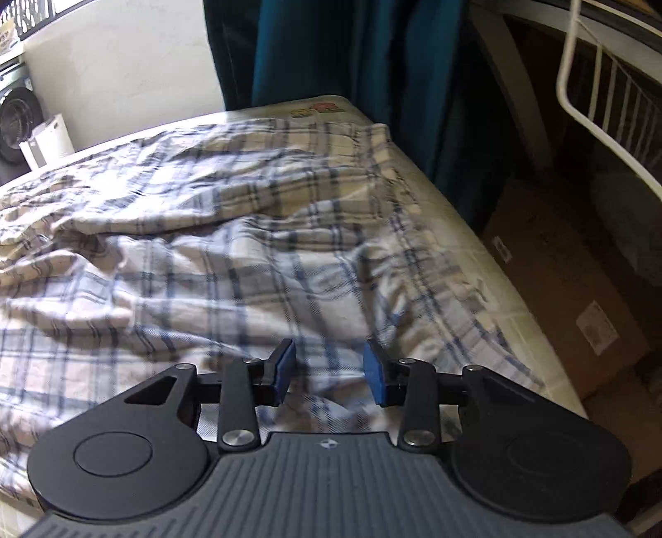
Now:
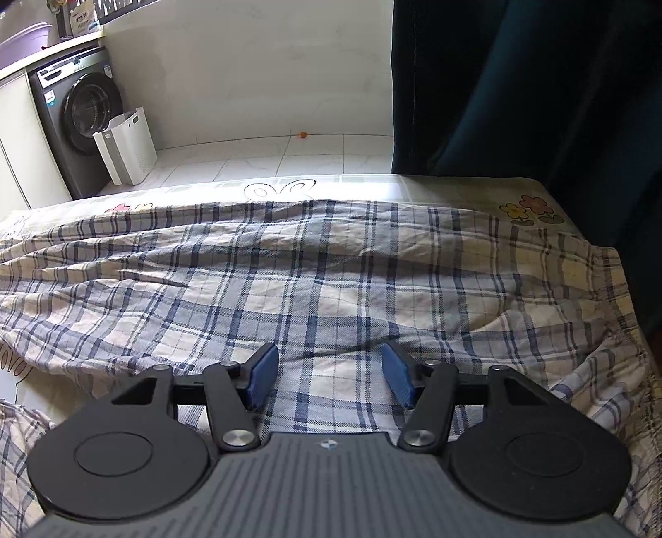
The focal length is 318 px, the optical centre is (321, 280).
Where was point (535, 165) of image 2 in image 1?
[326, 80]
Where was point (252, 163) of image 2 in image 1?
hidden
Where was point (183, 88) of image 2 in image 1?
[95, 90]
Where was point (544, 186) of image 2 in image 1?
[344, 95]
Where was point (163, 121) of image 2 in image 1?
[79, 123]
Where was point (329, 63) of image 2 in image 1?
hidden
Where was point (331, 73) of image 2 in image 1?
hidden
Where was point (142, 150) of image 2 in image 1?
[63, 151]
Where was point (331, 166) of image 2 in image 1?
hidden
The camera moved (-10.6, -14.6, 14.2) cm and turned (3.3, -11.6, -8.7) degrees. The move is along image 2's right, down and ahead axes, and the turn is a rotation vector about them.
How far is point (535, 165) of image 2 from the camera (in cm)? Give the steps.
Same point in image 1: (326, 80)
Lens distortion: too large to triangulate
Estimated depth: about 28.5 cm
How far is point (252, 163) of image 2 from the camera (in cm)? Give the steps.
Same point in image 1: hidden, so can't triangulate
Estimated depth: about 146.6 cm
